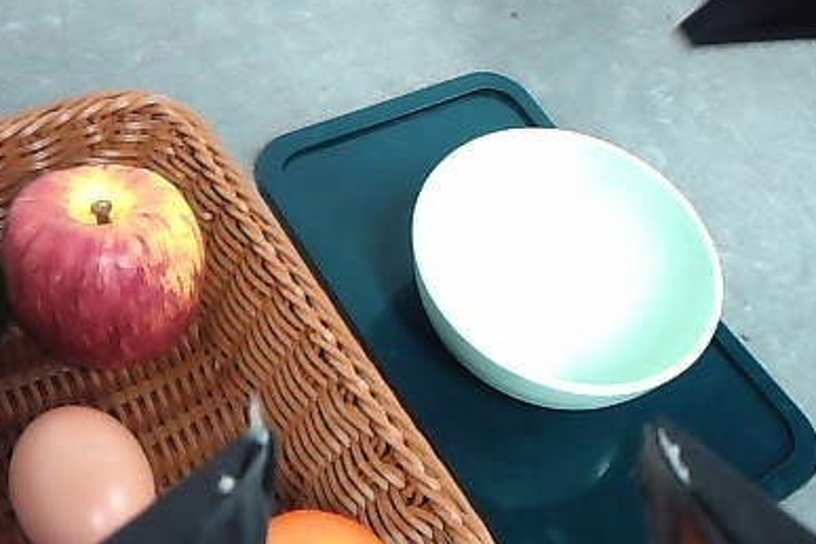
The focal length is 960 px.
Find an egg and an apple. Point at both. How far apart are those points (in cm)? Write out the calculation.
Egg: pixel (83, 477), depth ≈ 31.7 cm
Apple: pixel (100, 256), depth ≈ 33.5 cm
Gap in the image plane ≈ 7.2 cm
Depth gap = 33.5 - 31.7 = 1.8 cm
Straight-line distance = sqrt(gap in the image plane^2 + depth gap^2) = sqrt(7.2^2 + 1.8^2) = 7.4 cm
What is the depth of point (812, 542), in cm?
9.5
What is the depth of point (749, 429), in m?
0.45
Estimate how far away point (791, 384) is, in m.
0.47
